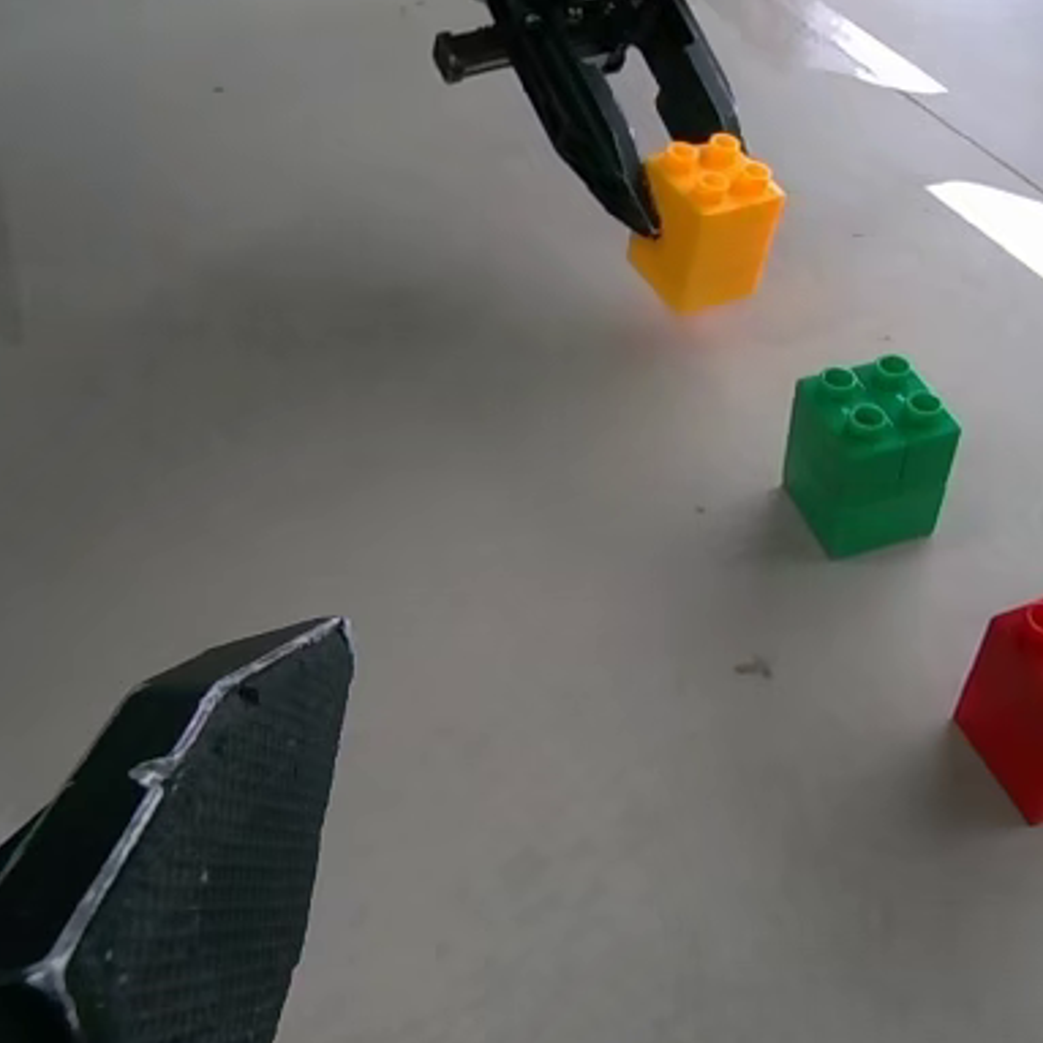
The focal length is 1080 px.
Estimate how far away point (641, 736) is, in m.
0.235
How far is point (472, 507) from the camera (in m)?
0.286
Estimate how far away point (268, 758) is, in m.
0.081
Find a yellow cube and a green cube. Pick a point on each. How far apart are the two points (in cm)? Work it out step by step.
Yellow cube: pixel (717, 200), depth ≈ 30.1 cm
Green cube: pixel (875, 439), depth ≈ 24.7 cm
Gap across the image ≈ 7.9 cm
Depth gap = 30.1 - 24.7 = 5.4 cm
Straight-line distance = √(gap across the image² + depth gap²) = √(7.9² + 5.4²) = 9.6 cm
